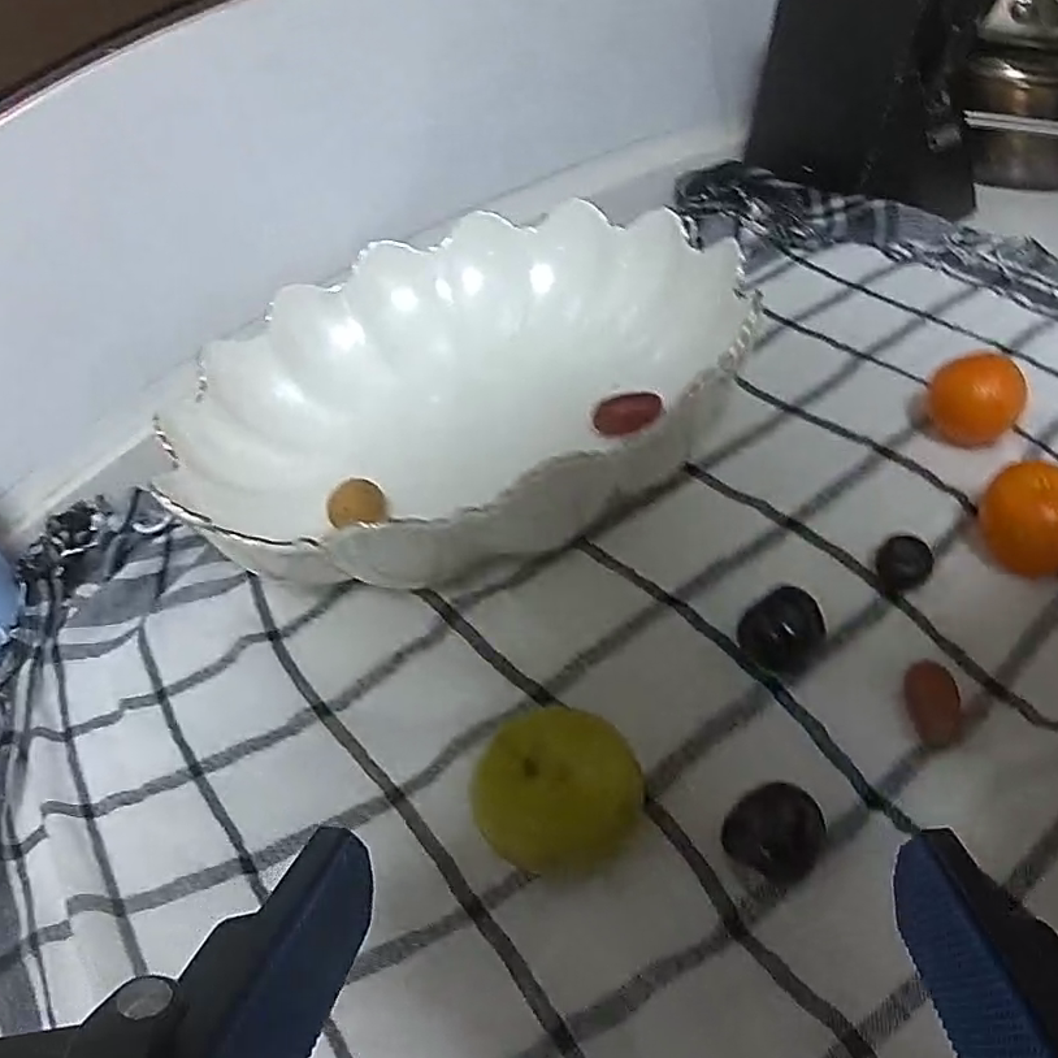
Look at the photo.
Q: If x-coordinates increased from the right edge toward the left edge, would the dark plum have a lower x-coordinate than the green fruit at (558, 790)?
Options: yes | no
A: yes
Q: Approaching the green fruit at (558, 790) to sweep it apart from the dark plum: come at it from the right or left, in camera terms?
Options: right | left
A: right
